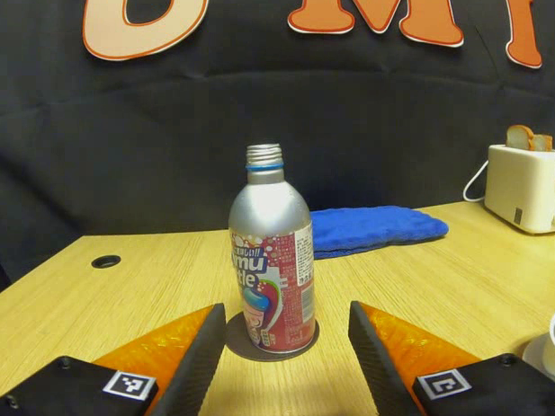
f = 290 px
Operator: Point [212, 212] vs point [54, 274]: how much deeper into the scene is the first, in centimetres? Format: JSON
Robot: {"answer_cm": 18.4}
Operator: need distance point [57, 241] to point [54, 274]
Use centimetres. Format: JSON
Robot: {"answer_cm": 23.2}
Operator: What's the depth of point [192, 38] in this frame, in centimetres? Format: JSON
Robot: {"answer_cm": 38.8}
Operator: Please tell me the depth of point [73, 170] as seen from the camera. Use centimetres. Format: JSON
Robot: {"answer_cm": 45.8}
Operator: Could you estimate how far point [452, 223] is from the camera, in centimetres? Format: JSON
Robot: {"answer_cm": 44.9}
Operator: Between point [73, 170] and point [287, 145], what's the distance, in centimetres? Format: JSON
Robot: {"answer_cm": 42.1}
